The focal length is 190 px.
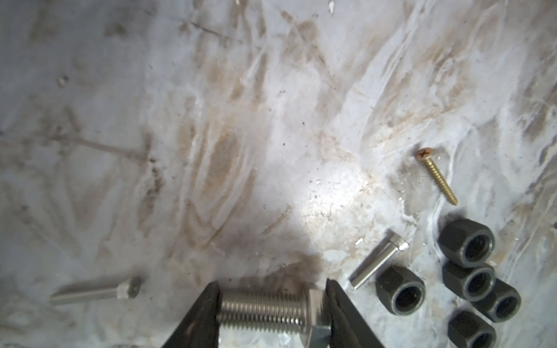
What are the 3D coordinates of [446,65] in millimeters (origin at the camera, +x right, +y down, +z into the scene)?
(78, -50, 89)

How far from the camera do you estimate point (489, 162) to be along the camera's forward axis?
10.4 cm

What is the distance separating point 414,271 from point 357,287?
3.8 cm

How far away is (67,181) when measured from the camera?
3.05 inches

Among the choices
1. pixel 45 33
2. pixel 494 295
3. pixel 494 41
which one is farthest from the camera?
pixel 494 295

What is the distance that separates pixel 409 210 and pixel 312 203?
0.054 meters

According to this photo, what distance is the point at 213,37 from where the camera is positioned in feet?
0.242

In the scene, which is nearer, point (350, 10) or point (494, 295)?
point (350, 10)

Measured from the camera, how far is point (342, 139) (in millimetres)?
90

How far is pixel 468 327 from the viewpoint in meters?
0.121

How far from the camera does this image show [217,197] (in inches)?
3.45

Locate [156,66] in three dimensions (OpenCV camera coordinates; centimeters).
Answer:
(-4.4, -4.1, 7.3)

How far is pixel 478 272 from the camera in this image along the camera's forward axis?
0.105 meters

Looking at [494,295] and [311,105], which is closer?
[311,105]

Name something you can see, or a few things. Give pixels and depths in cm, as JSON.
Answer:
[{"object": "nuts", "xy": [469, 279], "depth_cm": 10.5}, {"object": "silver bolt", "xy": [262, 310], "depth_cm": 8.5}, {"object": "desk", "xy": [180, 120], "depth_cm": 7.9}]

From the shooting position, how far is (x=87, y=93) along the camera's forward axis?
0.236 ft

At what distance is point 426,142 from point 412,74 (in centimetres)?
3.1

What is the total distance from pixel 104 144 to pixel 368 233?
0.125 m
